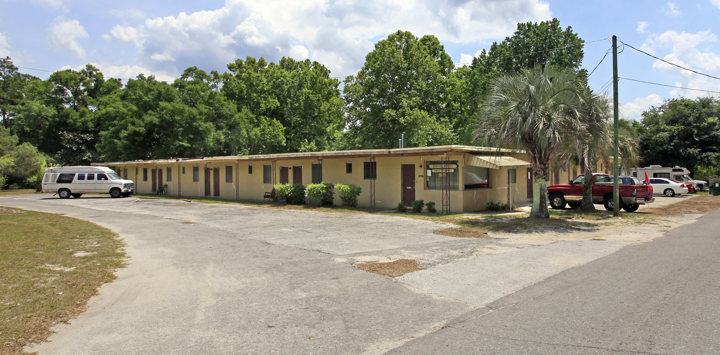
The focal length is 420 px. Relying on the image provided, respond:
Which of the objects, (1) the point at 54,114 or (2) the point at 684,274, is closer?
(2) the point at 684,274

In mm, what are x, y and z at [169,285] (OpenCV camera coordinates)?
(-3063, 1740, 6699)

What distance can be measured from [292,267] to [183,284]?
1947 millimetres

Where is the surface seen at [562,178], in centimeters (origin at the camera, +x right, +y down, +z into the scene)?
(1325, 8, 2722)

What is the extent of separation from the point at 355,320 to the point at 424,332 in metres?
0.87

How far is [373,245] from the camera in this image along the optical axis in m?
10.2

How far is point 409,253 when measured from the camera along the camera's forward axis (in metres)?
9.12

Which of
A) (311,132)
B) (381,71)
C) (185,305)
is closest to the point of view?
(185,305)

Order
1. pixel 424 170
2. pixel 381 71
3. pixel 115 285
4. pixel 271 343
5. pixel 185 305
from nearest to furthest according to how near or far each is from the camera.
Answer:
pixel 271 343, pixel 185 305, pixel 115 285, pixel 424 170, pixel 381 71

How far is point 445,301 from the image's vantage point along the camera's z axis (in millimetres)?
5734

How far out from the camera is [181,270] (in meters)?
7.69

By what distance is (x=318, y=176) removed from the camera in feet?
74.6

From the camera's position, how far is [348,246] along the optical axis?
10.0 meters

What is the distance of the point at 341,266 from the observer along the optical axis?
7875 mm

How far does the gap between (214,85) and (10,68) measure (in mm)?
28438

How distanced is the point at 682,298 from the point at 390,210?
1384cm

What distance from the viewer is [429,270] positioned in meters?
7.53

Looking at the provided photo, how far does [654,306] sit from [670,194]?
90.9 ft

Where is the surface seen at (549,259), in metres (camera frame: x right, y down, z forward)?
(3.81, 1.65, 8.37)

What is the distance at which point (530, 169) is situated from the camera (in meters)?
22.9

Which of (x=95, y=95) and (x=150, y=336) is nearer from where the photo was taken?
(x=150, y=336)

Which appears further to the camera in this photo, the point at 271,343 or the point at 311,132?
the point at 311,132

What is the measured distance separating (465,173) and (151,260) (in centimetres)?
1249
